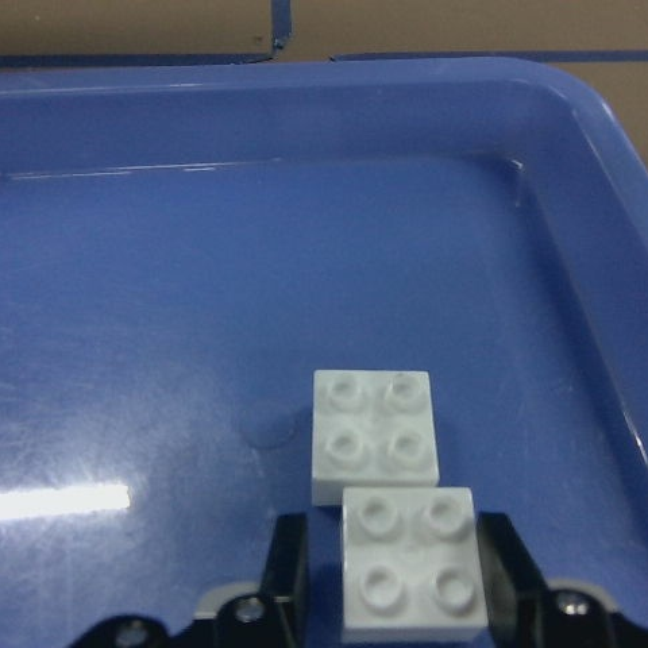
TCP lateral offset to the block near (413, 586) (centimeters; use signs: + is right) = 0.4
